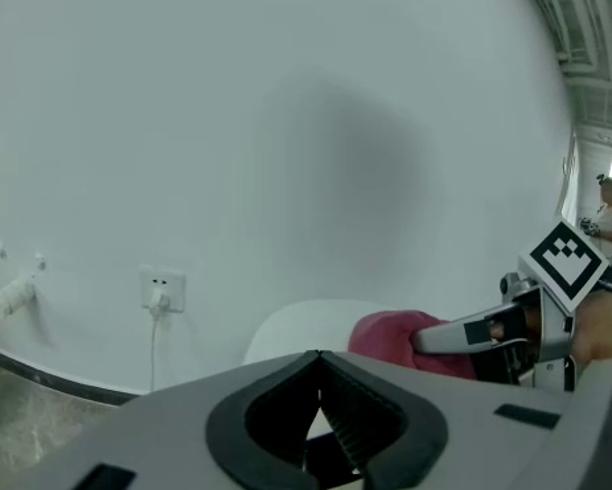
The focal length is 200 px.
Input: Could you estimate how far the socket at x=160, y=291 is from the camera?
Output: 31.2 cm
Input: So is the plain pale wall at x=287, y=120 further from the camera than 20 cm, would you say? (Y/N)
Output: Y
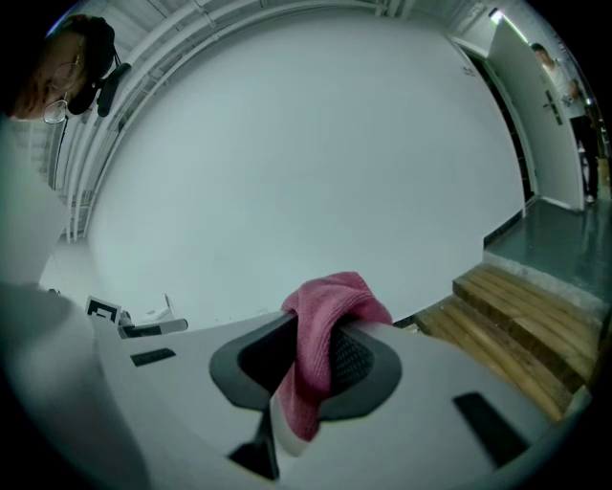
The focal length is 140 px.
Input: Could you estimate how far the pink cloth at x=324, y=325 is from the camera?
Output: 7.9 cm
Input: So is the surface at x=228, y=224 further from the camera than 40 cm, would you say? (Y/N)
Output: Y
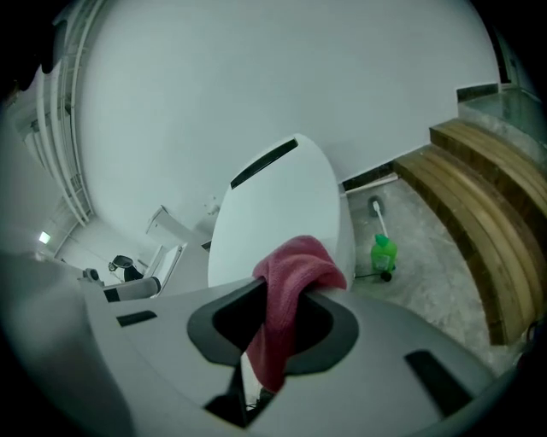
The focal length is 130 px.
Input: Could you estimate how far the green bottle at x=384, y=254 is from the camera?
Output: 30.7 cm
Input: So is the cloth at x=295, y=261 further from the camera than 20 cm, would you say? (Y/N)
Output: N
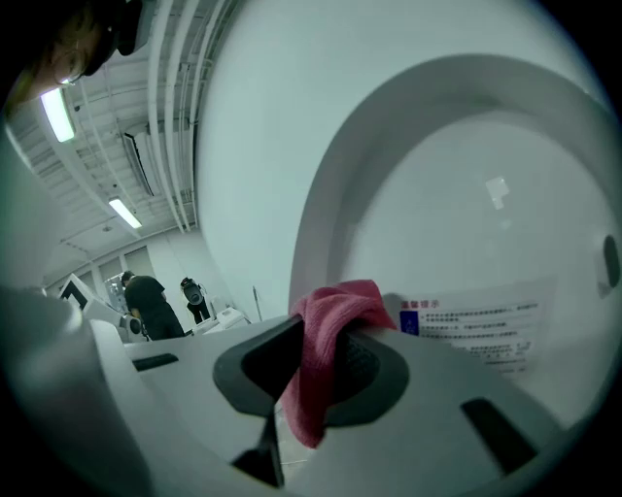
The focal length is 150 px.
Input: Could you estimate how far the surface at x=383, y=331 is from the camera?
Output: 7.2 cm
Input: So is the cloth at x=327, y=340 further from the camera than 12 cm, would you say? (Y/N)
Output: N
